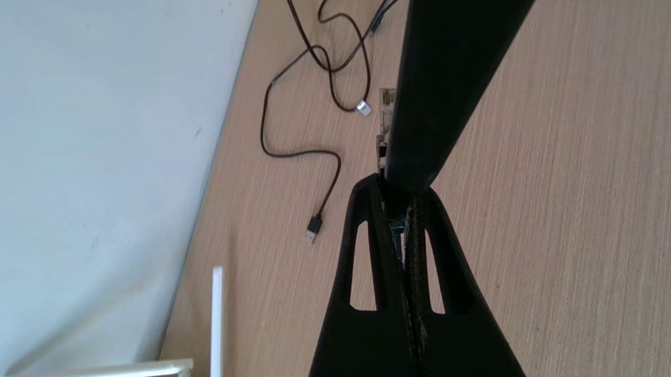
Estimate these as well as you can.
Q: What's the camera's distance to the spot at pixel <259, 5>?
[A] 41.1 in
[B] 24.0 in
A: B
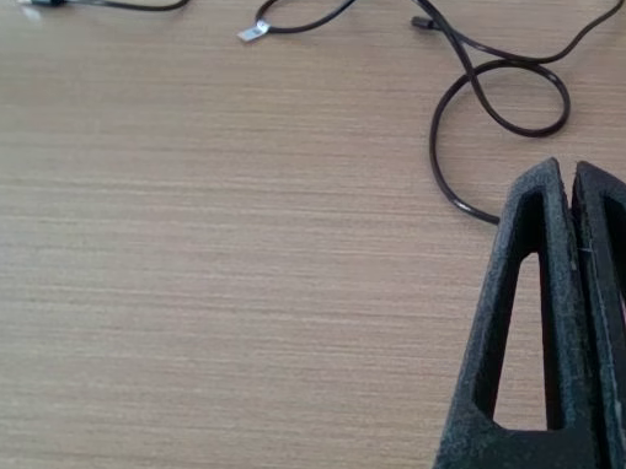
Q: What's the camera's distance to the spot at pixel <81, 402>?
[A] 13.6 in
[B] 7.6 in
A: A
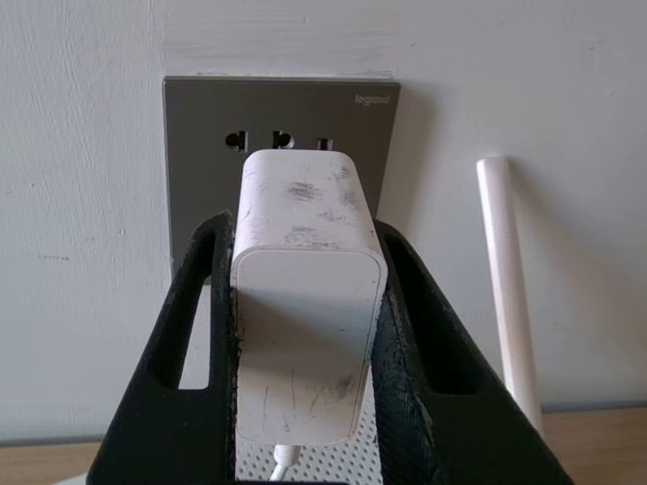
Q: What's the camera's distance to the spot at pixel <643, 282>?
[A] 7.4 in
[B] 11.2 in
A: B
